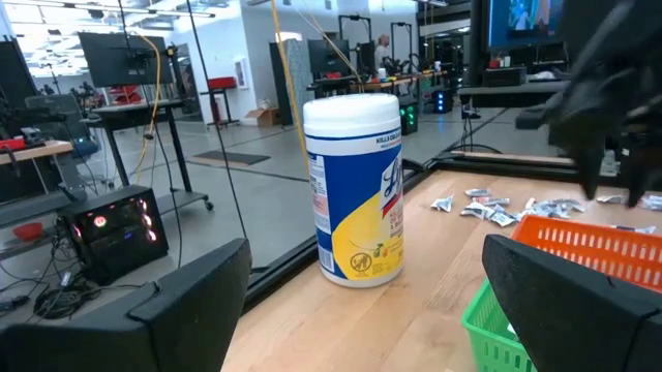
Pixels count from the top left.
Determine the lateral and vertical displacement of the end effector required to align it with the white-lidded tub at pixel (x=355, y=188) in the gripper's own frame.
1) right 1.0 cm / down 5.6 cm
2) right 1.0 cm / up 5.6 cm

1)

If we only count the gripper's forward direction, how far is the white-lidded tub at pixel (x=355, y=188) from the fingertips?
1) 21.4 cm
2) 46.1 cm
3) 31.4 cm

1)

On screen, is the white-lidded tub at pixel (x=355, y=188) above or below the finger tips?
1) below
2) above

2)

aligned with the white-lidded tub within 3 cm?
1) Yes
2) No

2)

